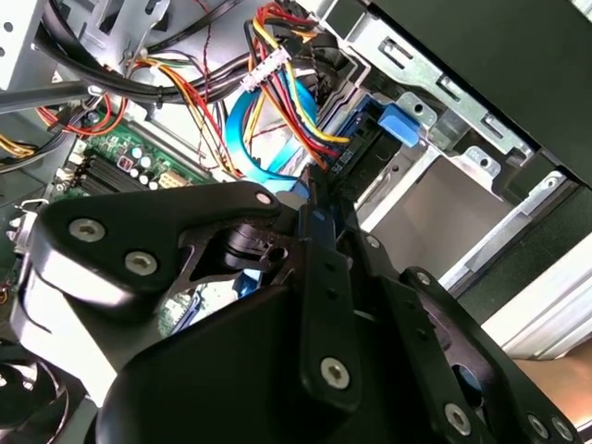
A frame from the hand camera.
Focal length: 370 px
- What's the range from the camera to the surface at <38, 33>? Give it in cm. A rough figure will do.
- The depth is 17cm.
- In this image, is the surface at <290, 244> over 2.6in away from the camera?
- Yep
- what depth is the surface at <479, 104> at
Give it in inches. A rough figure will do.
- Roughly 5in.
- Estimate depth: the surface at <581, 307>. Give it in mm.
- Roughly 361mm.
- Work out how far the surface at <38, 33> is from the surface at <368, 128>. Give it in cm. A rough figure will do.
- approx 16cm
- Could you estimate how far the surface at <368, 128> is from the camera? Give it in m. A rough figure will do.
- Depth: 0.16m.
